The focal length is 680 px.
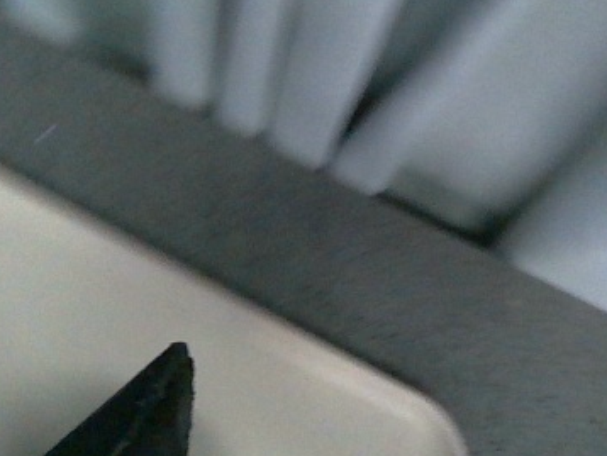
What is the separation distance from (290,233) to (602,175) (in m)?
0.15

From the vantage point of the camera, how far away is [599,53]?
24.8 centimetres

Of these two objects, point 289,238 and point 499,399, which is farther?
point 289,238

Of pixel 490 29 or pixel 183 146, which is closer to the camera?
pixel 490 29

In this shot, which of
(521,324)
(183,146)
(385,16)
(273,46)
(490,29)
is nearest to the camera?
(490,29)

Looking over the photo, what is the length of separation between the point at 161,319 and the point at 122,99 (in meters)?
0.14

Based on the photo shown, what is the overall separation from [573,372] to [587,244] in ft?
0.23

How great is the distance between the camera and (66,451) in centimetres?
7.8

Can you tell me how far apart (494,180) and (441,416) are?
120mm

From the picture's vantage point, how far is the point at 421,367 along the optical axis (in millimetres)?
324

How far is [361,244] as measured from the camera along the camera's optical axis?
356 millimetres

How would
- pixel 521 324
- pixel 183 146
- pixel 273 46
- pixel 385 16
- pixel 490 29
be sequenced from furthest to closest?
pixel 183 146 → pixel 521 324 → pixel 273 46 → pixel 385 16 → pixel 490 29

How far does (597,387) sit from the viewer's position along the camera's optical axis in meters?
0.33

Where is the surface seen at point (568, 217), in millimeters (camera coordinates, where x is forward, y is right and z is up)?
(316, 128, 5)

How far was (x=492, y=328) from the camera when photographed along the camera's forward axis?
0.34m

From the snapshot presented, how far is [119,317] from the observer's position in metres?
0.32

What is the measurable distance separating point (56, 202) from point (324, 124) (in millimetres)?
138

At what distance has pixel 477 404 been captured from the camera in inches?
12.53

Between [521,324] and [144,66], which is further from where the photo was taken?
[144,66]

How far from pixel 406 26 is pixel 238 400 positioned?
178mm

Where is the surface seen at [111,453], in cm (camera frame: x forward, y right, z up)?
(7.7, -2.1, -2.5)

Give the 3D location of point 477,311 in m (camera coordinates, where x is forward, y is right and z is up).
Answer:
(0.345, 0.090, -0.043)

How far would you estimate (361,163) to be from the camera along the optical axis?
1.175 feet
